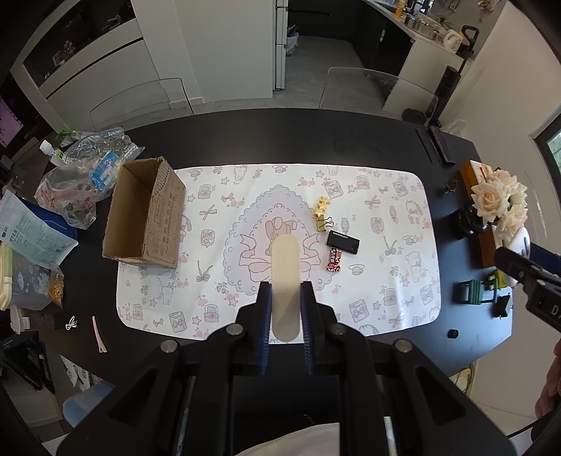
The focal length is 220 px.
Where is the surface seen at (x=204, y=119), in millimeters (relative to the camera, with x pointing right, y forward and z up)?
(-237, 541, 331)

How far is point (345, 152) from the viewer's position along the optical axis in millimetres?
516

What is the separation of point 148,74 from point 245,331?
6.419ft

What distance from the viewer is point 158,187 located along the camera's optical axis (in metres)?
0.34

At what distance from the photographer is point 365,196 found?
0.48 meters

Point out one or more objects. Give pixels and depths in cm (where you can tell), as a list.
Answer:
- flat cream oblong strip (285, 267): 12.6 cm
- gold star binder clip (323, 218): 44.7 cm
- open cardboard box (144, 218)
- red-white wrapper (334, 261): 42.4 cm
- pink clip (98, 333)
- patterned mat (386, 246): 44.8 cm

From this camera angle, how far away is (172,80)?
1.23m

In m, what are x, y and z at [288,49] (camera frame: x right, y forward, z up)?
(0.027, 1.649, 1.900)

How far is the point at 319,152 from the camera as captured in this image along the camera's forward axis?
1.683 feet

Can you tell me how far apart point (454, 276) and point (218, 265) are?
586mm

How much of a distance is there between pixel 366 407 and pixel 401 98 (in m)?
2.02

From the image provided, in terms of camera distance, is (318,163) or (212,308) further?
(318,163)

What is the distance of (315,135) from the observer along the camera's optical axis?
0.53 metres

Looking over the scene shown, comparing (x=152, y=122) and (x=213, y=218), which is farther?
(x=152, y=122)

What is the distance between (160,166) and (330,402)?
58.8cm

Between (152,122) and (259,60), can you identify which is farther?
(152,122)

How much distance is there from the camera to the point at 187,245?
1.425 ft

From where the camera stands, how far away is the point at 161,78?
1172 mm
